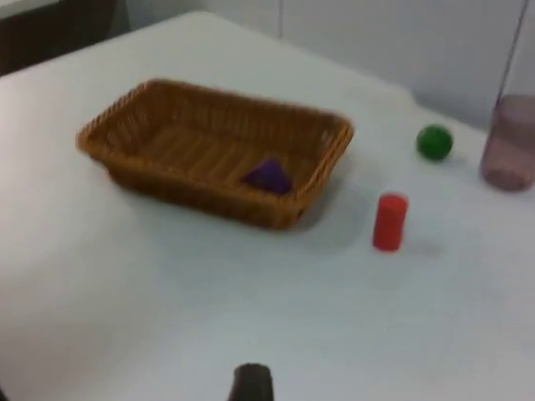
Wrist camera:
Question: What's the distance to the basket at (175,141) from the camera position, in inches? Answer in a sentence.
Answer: The basket at (175,141) is at a depth of 30.9 inches.

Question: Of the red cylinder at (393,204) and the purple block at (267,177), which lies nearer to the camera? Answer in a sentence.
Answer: Weighing the red cylinder at (393,204) against the purple block at (267,177) for camera distance, the nearer is the red cylinder.

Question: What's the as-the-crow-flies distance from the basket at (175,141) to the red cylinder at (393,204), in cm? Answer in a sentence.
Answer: Taking depth into account, the basket at (175,141) and the red cylinder at (393,204) are 32.5 centimetres apart.

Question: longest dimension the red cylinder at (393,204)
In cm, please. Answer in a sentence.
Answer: The maximum extent of the red cylinder at (393,204) is roughly 6.2 centimetres.

